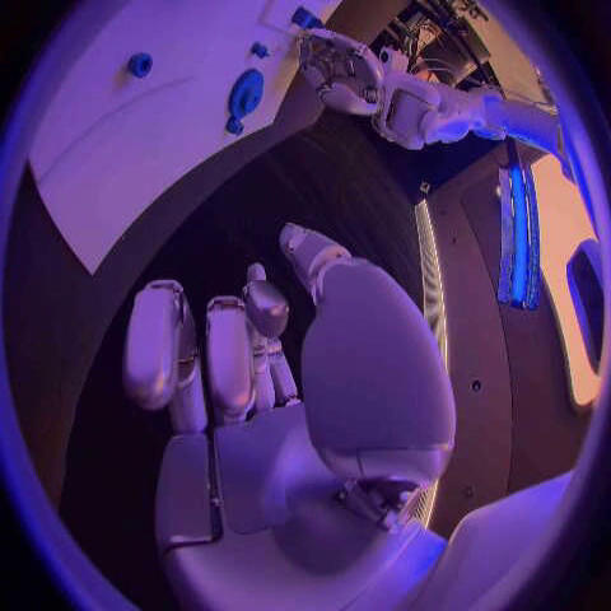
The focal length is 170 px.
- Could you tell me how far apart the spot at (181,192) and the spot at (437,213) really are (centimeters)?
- ~294.6 centimeters
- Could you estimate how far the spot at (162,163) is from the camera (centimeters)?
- ~12.7 centimeters
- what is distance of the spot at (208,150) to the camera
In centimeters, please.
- ~18.6 centimeters
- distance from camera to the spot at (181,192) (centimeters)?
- ~20.0 centimeters
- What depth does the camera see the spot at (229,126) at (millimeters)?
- ~183 millimeters
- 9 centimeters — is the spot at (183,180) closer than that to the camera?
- No
